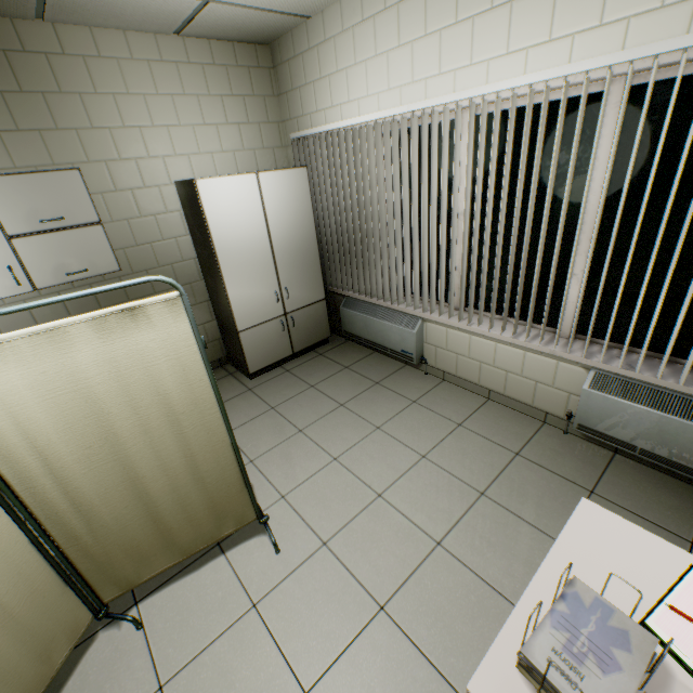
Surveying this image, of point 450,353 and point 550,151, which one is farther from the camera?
point 450,353

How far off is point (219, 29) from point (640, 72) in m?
3.33

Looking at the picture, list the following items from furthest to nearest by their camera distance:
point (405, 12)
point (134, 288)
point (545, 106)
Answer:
point (134, 288) > point (405, 12) > point (545, 106)

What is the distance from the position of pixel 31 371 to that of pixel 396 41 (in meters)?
3.20

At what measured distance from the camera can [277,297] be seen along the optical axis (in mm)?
3852

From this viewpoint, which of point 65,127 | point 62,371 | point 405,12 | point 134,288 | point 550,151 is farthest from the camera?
point 134,288

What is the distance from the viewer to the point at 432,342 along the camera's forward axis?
141 inches

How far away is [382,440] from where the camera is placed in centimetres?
295

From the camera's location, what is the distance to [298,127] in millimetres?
3855

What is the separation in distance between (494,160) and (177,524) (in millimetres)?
3044

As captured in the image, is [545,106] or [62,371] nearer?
[62,371]

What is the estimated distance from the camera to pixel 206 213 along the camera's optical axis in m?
3.15

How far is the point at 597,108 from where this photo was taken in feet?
6.83

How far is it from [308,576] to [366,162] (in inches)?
132

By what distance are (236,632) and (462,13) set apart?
3.94 m

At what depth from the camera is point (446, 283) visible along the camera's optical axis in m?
3.37

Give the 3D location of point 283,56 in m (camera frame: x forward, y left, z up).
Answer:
(3.62, 0.66, 3.03)

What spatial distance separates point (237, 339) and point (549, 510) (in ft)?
10.3

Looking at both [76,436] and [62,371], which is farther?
[76,436]

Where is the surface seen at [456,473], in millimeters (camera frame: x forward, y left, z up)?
(2566, -814, -942)

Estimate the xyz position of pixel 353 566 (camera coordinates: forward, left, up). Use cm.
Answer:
(205, -4, -131)

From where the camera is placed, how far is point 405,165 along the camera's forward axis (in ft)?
9.62

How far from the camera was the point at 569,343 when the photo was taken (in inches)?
95.3
